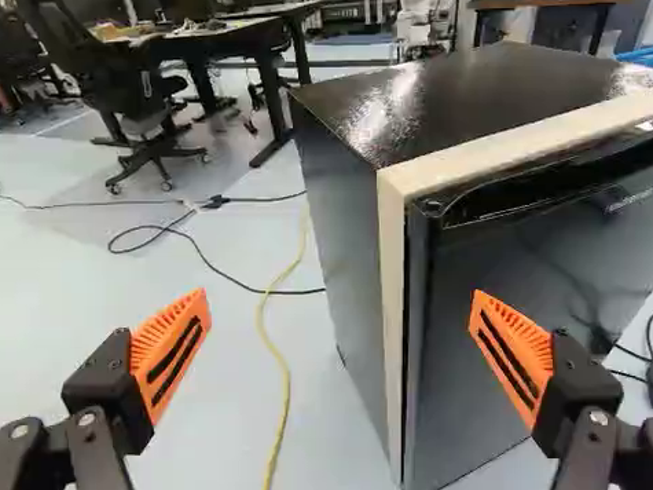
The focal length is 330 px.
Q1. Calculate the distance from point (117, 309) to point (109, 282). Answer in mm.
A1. 192 millimeters

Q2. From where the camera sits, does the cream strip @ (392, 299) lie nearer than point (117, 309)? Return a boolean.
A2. true

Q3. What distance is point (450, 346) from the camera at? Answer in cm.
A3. 35.4 centimeters

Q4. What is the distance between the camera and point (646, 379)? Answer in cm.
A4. 83.5 centimeters

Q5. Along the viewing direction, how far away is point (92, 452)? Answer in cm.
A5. 10.1 centimeters

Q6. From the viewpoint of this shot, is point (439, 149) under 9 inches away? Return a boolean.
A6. false

